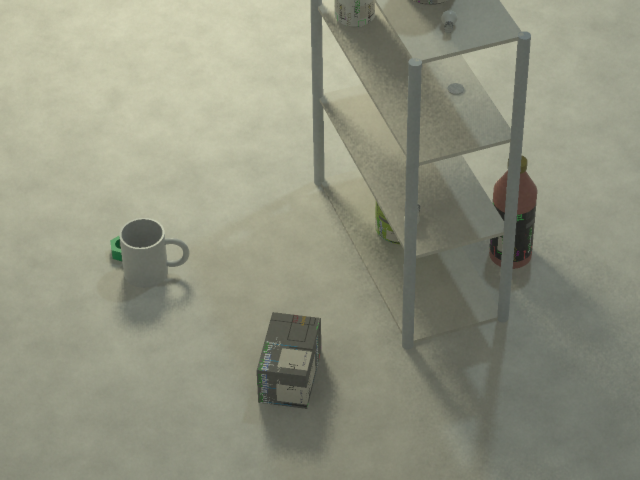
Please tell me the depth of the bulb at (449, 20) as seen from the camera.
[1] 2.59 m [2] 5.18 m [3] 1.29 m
[1]
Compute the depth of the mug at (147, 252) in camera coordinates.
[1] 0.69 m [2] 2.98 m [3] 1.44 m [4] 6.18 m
[2]
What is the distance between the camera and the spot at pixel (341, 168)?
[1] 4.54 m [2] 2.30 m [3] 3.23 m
[3]
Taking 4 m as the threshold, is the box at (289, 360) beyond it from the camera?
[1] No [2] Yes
[1]
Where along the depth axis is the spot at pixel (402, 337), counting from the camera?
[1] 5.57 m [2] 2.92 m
[2]
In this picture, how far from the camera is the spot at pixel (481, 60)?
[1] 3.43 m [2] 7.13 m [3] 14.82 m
[1]
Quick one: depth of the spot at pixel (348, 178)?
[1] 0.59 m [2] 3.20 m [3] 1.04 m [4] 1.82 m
[2]
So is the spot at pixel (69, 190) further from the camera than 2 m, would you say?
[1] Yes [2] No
[1]
